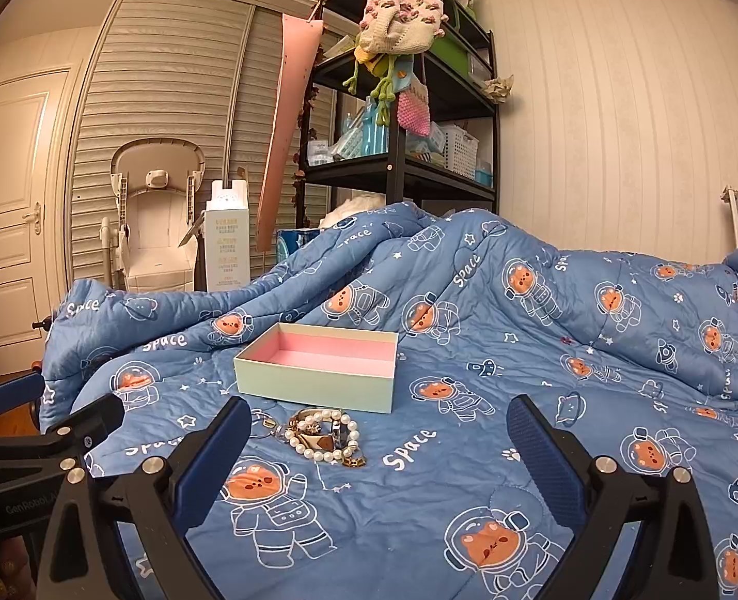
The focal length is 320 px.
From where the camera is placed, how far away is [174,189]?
4.021 ft

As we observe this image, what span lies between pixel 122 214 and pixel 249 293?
41.38 inches

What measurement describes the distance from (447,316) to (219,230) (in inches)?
22.18

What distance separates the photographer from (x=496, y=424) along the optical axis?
325 mm

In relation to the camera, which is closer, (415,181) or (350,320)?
(350,320)

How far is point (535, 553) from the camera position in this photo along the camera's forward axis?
6.03 inches

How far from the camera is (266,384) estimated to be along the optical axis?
366mm

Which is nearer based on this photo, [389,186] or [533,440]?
[533,440]

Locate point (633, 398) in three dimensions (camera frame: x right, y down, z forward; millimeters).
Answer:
(365, 135, 309)

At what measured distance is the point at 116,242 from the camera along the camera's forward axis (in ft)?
3.458

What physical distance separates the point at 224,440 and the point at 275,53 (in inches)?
85.22

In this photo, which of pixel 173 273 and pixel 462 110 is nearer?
pixel 173 273

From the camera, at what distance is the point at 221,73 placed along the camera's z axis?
1.288 metres

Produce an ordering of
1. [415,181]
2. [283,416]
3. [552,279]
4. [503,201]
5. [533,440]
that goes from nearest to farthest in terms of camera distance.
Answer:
[533,440]
[283,416]
[552,279]
[415,181]
[503,201]

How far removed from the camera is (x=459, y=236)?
56.3 cm

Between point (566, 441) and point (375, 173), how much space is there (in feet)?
3.124

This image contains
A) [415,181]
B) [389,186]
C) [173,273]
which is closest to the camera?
[389,186]

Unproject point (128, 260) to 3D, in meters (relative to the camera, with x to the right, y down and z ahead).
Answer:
(-1.036, -0.175, 1.076)

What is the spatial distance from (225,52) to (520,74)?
5.217 feet

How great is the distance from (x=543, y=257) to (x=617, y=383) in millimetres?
288

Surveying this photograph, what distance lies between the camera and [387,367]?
47.3 centimetres

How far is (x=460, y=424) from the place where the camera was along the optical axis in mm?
328

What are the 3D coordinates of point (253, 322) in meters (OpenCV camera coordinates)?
(-0.195, 0.037, 0.510)
